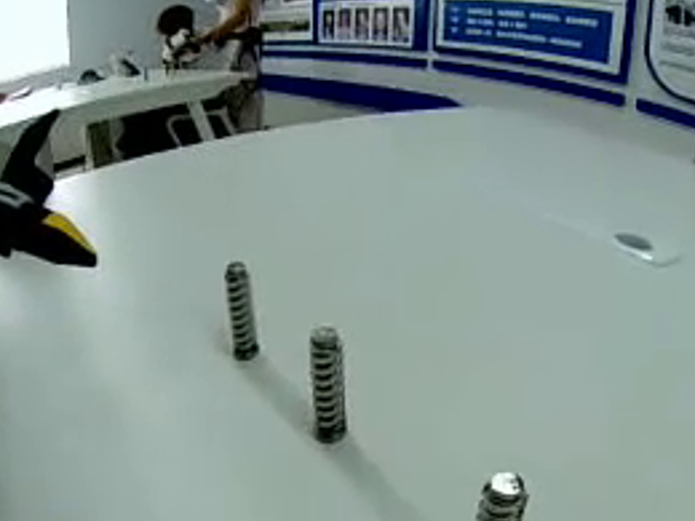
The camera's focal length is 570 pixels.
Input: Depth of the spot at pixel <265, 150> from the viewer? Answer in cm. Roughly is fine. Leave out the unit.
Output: 85
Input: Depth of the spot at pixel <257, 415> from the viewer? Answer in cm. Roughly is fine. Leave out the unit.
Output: 29
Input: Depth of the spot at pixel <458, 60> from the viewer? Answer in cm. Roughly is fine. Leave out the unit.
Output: 284
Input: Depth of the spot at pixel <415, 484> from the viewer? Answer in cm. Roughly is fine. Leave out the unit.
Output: 24
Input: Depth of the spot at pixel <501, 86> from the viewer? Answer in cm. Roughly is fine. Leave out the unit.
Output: 267
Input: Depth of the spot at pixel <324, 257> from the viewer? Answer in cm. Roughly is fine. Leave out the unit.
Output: 47
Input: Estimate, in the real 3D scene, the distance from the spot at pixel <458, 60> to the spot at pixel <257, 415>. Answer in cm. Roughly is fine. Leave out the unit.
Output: 287
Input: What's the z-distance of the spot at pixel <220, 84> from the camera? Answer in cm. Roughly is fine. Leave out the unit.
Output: 226
